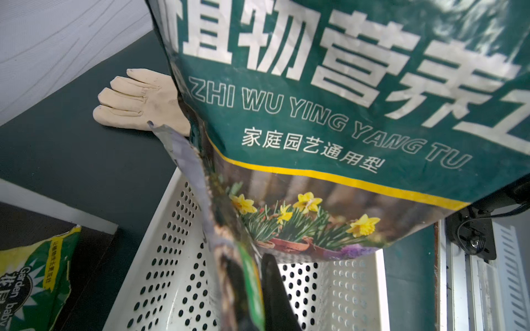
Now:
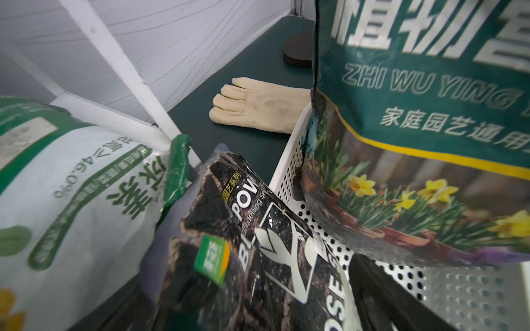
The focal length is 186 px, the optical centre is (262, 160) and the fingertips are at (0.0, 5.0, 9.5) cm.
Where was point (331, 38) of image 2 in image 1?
[167, 42]
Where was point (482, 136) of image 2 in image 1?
[330, 154]
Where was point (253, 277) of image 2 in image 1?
out of view
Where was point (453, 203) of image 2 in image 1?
[320, 212]
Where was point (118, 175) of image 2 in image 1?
out of view
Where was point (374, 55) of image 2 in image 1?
[218, 69]
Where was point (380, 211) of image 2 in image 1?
[266, 226]
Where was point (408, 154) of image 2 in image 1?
[276, 173]
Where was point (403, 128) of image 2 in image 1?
[265, 148]
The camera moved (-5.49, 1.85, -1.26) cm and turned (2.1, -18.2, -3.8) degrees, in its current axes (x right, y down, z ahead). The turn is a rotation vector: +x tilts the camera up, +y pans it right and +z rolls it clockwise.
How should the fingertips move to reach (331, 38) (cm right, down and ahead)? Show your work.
Same point in image 1: (167, 42)
Lens distortion: small
With the camera's turn undone = (167, 42) rotated by (-2.1, 18.2, 3.8) degrees = (241, 58)
Disparity in x = 241 − 331 = -90 px
Pixels from centre = 241 − 262 = -21 px
Depth = (focal length × move right − pixels from centre × move ahead) / disparity = (186 × (-5.49) − (-21) × (-1.26)) / (-90) = (-1021.14 − 26.46) / (-90) = -1047.6 / (-90) = 11.6 cm
Right of the camera ≈ 4.4 cm
Down from the camera ≈ -7.1 cm
Offset = (right, down, depth) − fingertips = (4.4, -7.1, 11.6) − (0.0, 5.0, 9.5) = (4.4, -12.1, 2.1) cm
Between the fingers? no
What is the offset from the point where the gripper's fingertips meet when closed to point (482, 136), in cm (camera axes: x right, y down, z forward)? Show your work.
Same point in image 1: (330, 154)
Lens distortion: small
With the camera's turn undone = (330, 154) rotated by (-2.1, 18.2, 3.8) degrees = (409, 168)
Disparity in x = 409 − 482 = -73 px
Pixels from centre = 409 − 262 = 147 px
Depth = (focal length × move right − pixels from centre × move ahead) / disparity = (186 × (-5.49) − 147 × (-1.26)) / (-73) = (-1021.14 − (-185.22)) / (-73) = -835.92 / (-73) = 11.5 cm
Right of the camera = (x − centre x) × depth / focal length = (482 − 262) × 11.5 / 186 = 13.6 cm
Down from the camera = (y − centre y) × depth / focal length = (136 − 160) × 11.5 / 186 = -1.5 cm
Offset = (right, down, depth) − fingertips = (13.6, -1.5, 11.5) − (0.0, 5.0, 9.5) = (13.6, -6.5, 2.0) cm
Between the fingers? no
